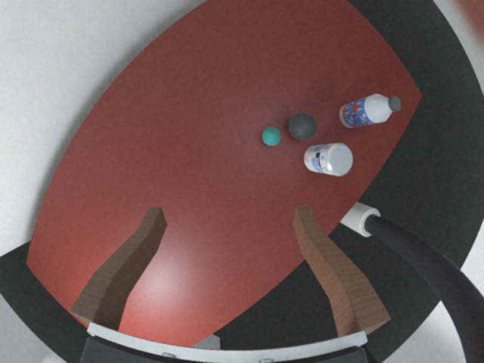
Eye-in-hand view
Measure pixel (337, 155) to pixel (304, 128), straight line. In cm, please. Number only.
9.4
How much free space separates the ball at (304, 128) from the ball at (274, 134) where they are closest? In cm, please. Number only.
2.3
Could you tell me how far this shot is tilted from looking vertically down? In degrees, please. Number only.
9
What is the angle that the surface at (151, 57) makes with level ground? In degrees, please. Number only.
0
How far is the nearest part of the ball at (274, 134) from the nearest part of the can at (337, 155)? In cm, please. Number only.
7.6
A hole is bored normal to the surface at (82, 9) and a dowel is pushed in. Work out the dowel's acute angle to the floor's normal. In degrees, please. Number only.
90
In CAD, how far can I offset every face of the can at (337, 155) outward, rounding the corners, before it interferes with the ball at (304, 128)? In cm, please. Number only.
2.2
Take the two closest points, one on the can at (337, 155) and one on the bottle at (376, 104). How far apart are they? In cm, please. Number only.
9.9
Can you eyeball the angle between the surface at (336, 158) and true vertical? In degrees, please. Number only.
90
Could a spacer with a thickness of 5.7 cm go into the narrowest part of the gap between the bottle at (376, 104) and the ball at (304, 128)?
yep
